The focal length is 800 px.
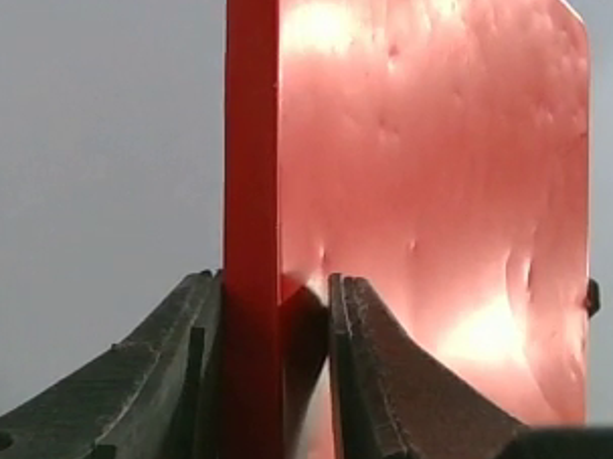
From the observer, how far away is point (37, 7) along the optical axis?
2.384ft

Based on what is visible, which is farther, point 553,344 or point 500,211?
point 553,344

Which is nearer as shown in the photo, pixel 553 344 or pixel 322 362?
pixel 322 362

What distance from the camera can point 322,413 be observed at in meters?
0.134

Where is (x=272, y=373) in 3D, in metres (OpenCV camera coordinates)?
(-0.005, 0.022, 0.125)

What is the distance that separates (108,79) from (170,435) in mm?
700

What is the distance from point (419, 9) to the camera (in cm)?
18.4

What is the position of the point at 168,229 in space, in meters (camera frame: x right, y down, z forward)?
(-0.136, -0.001, 0.788)

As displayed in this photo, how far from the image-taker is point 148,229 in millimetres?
783

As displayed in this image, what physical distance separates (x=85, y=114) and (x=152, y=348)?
0.688m

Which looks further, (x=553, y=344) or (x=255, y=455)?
(x=553, y=344)

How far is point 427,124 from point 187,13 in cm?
61.8

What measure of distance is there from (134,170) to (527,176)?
0.570 meters

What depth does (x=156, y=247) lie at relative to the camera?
31.03 inches

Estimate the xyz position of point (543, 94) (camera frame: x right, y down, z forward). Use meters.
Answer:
(0.083, -0.048, 0.276)

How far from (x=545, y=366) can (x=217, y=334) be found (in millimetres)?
159

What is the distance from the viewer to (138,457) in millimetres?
76

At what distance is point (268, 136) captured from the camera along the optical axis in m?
0.130

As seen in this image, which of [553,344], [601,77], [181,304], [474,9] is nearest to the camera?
[181,304]

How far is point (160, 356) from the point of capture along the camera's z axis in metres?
0.100

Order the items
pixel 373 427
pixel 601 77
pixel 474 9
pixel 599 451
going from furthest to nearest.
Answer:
pixel 601 77 > pixel 474 9 > pixel 373 427 > pixel 599 451

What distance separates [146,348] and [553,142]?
21.7cm

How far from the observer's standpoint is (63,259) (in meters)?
0.768
